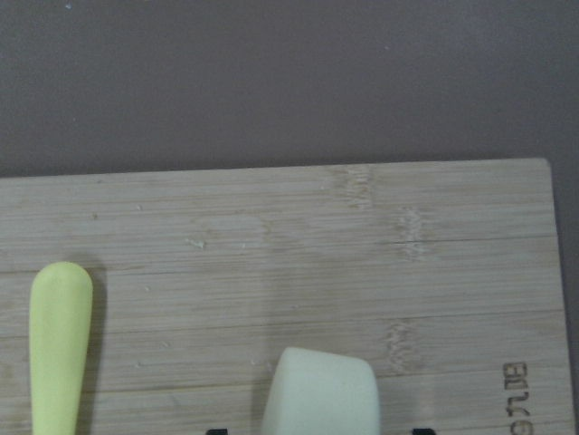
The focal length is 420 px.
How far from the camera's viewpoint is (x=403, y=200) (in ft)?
0.56

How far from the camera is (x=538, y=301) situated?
0.560ft

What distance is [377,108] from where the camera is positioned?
190 mm

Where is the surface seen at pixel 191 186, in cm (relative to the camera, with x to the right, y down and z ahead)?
(-3.9, -1.3, 16.7)

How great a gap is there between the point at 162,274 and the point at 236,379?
4.9 cm

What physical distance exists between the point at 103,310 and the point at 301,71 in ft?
0.43

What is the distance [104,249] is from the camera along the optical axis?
0.16 meters

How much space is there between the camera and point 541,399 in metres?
0.17

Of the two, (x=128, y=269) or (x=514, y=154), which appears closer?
(x=128, y=269)

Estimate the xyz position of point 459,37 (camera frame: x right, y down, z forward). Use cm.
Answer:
(7.9, -8.4, 19.5)

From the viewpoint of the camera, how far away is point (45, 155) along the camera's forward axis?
18.3 cm

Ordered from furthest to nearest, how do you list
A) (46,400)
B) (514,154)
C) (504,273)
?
1. (514,154)
2. (504,273)
3. (46,400)

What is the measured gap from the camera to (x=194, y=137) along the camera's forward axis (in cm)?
18.6

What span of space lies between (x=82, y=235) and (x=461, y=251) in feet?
0.49

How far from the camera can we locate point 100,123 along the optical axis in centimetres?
18.5

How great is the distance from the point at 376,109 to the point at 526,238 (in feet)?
0.27

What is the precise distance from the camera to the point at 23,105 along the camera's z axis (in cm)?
18.4

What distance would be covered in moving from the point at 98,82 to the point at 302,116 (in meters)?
0.09

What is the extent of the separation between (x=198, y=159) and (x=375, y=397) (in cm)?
11.9

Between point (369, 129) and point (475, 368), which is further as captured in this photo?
point (369, 129)

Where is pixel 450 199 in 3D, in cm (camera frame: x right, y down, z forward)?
(6.6, -0.8, 17.2)

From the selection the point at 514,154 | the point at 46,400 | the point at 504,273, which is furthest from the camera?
the point at 514,154

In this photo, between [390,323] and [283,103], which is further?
[283,103]
